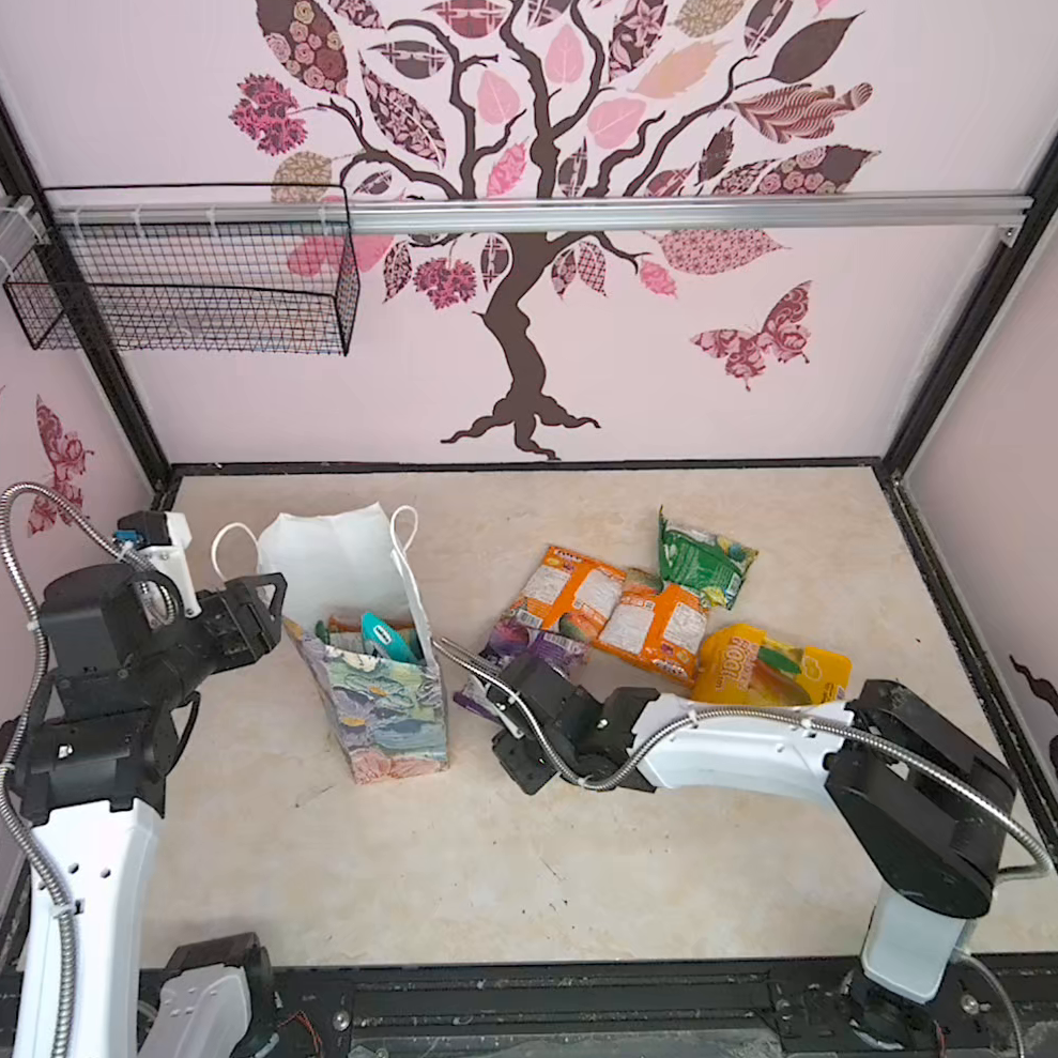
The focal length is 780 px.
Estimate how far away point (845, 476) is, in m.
1.24
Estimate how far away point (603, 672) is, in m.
0.99
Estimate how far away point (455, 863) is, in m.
0.85
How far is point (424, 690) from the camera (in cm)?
74.1
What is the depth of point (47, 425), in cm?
96.9
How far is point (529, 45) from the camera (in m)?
0.82
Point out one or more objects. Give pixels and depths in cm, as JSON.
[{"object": "teal snack bag", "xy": [377, 631], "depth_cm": 81.7}, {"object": "floral paper bag white handles", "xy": [364, 640], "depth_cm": 82.3}, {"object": "orange chips snack bag", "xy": [337, 632], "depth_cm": 95.2}, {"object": "green snack bag", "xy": [715, 567], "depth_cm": 106.2}, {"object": "black wire basket", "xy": [173, 290], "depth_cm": 122.8}]
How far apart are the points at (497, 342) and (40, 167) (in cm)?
59.3
